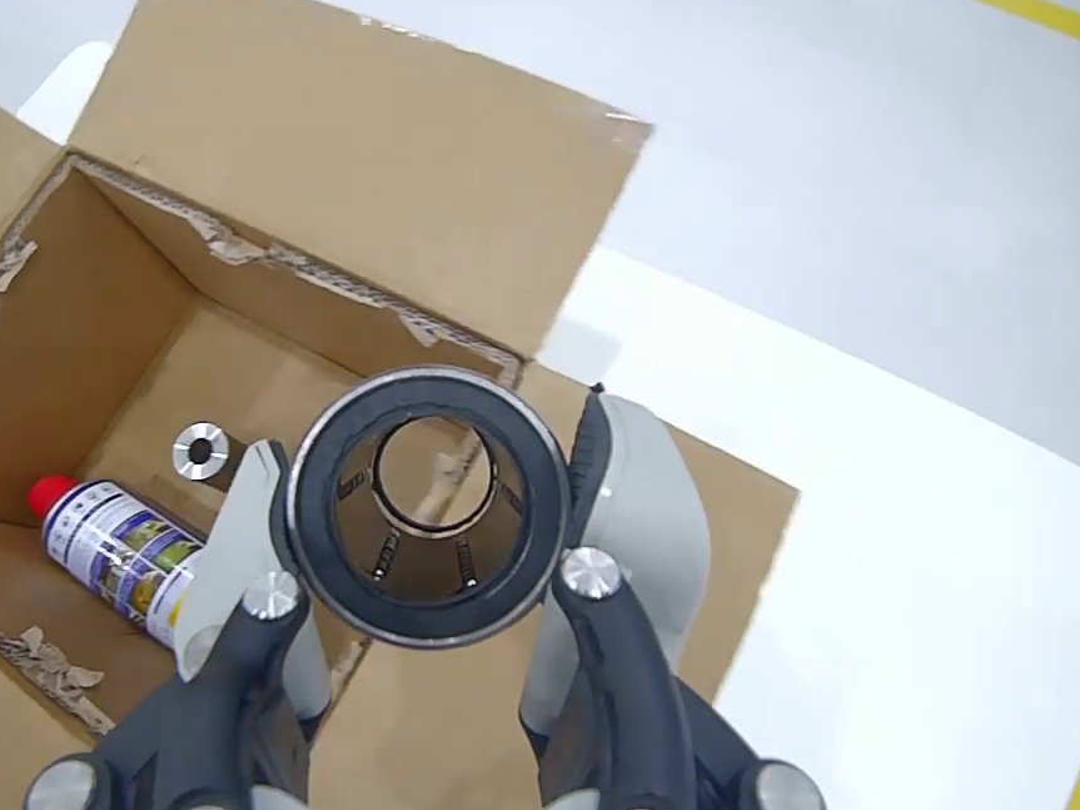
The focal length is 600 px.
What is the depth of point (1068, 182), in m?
1.050
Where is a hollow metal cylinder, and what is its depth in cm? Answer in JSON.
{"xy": [418, 551], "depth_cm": 11.5}
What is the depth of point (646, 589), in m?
0.093
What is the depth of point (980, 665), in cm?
33.6
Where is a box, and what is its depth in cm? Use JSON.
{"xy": [285, 203], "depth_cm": 29.5}
